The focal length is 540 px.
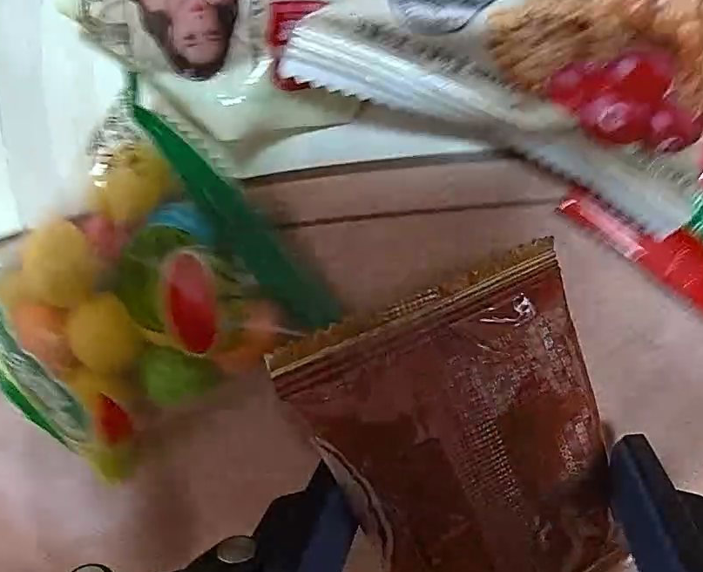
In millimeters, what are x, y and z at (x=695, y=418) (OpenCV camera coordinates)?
(71, 28, 94)

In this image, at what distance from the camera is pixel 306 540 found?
3.09 inches

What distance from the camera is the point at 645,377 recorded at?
0.096 metres

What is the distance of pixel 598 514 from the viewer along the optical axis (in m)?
0.097

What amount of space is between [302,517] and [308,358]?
2.7cm

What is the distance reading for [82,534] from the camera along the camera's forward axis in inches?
4.92

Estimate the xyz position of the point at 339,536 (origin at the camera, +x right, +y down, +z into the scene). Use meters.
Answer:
(-0.004, 0.045, 0.090)

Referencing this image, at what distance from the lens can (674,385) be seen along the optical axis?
0.311 feet

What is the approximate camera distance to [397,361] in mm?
87

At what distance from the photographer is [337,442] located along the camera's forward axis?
0.285ft

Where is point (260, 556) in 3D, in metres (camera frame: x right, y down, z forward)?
(-0.016, 0.040, 0.074)

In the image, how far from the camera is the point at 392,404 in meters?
0.087

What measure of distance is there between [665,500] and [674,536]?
0.011m

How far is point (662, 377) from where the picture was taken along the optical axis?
9.5 centimetres
